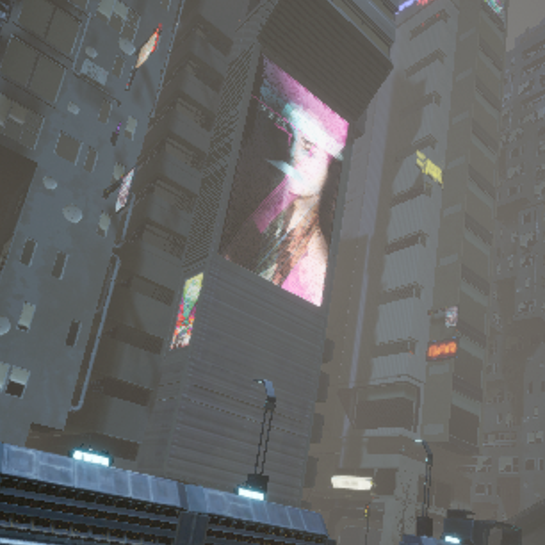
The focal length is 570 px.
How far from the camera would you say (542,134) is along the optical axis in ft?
266

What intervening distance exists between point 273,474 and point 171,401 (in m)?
7.33

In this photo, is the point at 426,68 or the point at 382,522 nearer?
the point at 382,522

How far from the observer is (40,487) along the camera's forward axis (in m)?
13.3

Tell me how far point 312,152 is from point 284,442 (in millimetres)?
28340

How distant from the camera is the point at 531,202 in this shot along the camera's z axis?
7719 centimetres

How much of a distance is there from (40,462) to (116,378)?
1602cm

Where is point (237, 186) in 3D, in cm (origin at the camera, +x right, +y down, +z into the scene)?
(-348, -812, 5951)

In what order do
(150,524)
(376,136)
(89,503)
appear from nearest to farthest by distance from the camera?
1. (89,503)
2. (150,524)
3. (376,136)

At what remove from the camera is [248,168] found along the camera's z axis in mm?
57832

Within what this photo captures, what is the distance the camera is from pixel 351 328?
206ft

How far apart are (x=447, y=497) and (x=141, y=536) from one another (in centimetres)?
4727

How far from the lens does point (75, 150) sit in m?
30.3

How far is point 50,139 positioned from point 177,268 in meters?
9.29

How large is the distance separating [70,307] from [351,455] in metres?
36.6

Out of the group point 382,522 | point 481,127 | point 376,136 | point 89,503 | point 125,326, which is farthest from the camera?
point 376,136

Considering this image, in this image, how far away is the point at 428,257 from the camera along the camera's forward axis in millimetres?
60891

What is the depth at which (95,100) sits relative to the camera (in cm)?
3167

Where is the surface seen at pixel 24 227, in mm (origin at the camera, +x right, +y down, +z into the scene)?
(-11594, -1900, 27321)

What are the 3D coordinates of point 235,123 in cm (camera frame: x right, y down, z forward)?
(-218, -850, 3609)

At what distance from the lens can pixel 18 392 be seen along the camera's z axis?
25.1 metres

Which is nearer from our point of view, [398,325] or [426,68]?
[398,325]

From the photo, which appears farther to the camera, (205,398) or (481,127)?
(481,127)
